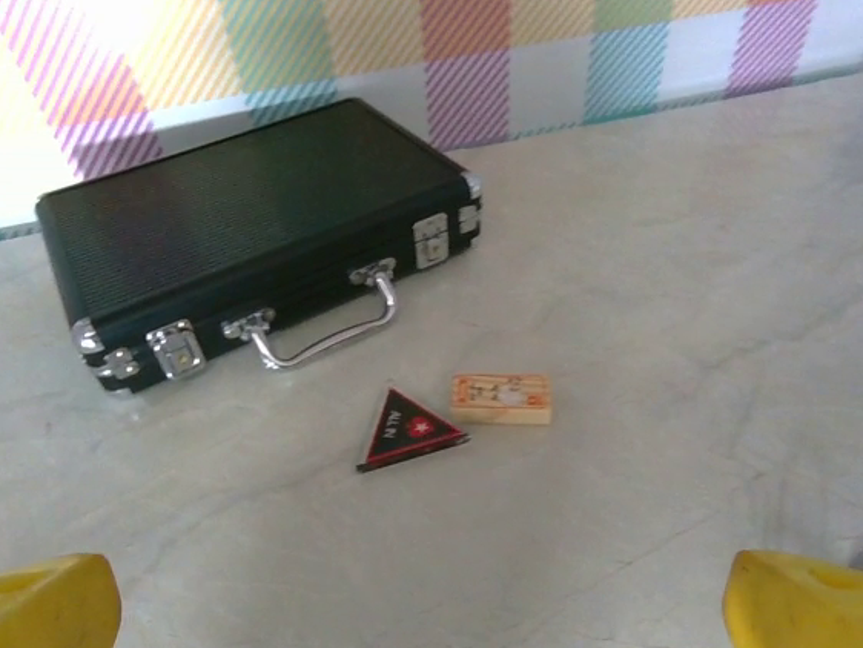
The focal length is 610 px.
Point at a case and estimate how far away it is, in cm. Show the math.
Pixel: (254, 220)
Endpoints: (64, 314), (480, 182)
Size in pixels = sqrt((480 - 64)**2 + (314 - 182)**2) = 436 px
Real size ~ 29.5 cm
Distance from the camera = focal length * real size / size in pixels = 610 * 29.5 / 436 = 41.3 cm
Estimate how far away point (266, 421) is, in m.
0.380
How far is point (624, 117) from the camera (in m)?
0.670
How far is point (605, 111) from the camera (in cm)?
66.3
